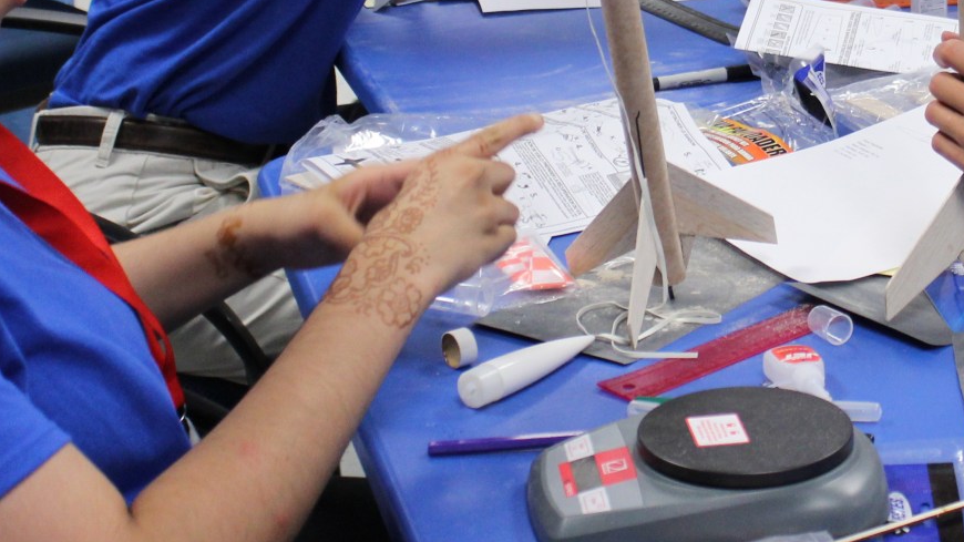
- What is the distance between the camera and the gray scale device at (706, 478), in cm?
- 144.3 centimeters
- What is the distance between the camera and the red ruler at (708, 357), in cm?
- 163.8 centimeters
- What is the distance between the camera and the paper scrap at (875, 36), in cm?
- 218.9 centimeters
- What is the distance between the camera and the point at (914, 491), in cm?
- 148.1 centimeters
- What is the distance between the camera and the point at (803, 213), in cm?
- 182.1 centimeters
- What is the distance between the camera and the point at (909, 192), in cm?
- 185.2 centimeters
